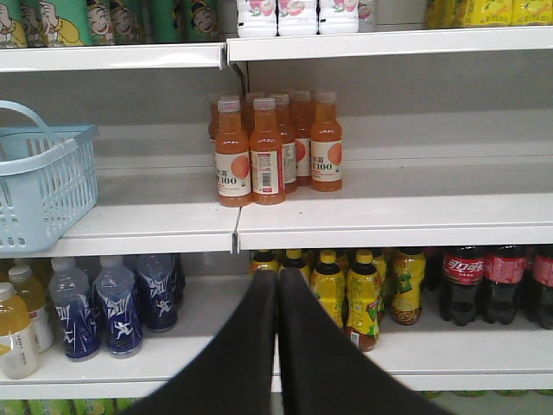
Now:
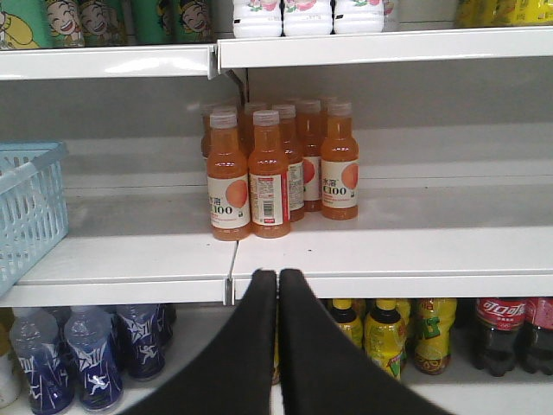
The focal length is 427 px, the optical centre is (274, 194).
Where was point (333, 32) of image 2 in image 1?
[318, 33]
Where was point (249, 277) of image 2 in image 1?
[252, 231]
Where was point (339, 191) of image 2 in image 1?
[325, 167]
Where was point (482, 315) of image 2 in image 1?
[447, 272]
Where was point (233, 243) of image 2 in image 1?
[237, 209]
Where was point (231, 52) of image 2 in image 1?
[237, 48]
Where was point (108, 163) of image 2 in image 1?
[127, 147]
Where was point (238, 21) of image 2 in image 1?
[242, 24]
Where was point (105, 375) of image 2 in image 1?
[129, 322]
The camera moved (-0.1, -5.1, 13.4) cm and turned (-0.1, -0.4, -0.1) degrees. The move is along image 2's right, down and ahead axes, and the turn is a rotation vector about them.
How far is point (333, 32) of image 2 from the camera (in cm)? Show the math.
Match in image 1: (318, 33)
Lens distortion: small
Without the rotation = (318, 33) rotated by (0.1, 0.4, 0.1) degrees = (321, 32)
Parallax in x = 321 − 333 = -12 px
Pixels from centre = 321 − 274 = 47 px
Depth = (focal length × move right − pixels from centre × move ahead) ÷ parallax = (427 × (-0.1) − 47 × 13.4) ÷ (-12) = (-42.7 − 629.8) ÷ (-12) = -672.5 ÷ (-12) = 56.0 cm
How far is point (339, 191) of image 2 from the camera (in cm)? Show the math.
Match in image 1: (325, 167)
Lens distortion: small
Without the rotation = (325, 167) rotated by (0.1, 0.4, 0.1) degrees = (328, 166)
Parallax in y = 166 − 191 = -25 px
Pixels from centre = 166 − 194 = -28 px
Depth = (focal length × move down − pixels from centre × move ahead) ÷ parallax = (427 × (-5.1) − (-28) × 13.4) ÷ (-25) = (-2177.7 − (-375.2)) ÷ (-25) = -1802.5 ÷ (-25) = 72.1 cm
